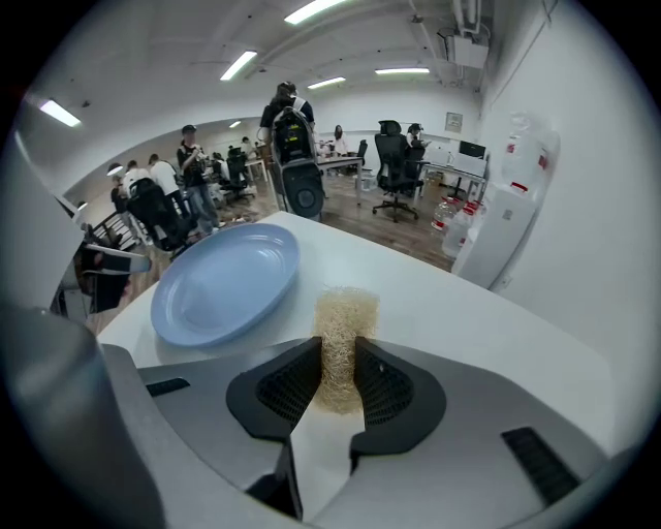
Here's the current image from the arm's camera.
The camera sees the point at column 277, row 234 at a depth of 27 cm.
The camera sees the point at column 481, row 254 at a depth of 83 cm.
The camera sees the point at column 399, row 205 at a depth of 215 cm.
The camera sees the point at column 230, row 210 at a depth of 281 cm.
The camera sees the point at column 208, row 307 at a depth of 18 cm.
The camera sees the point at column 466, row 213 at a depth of 118 cm.
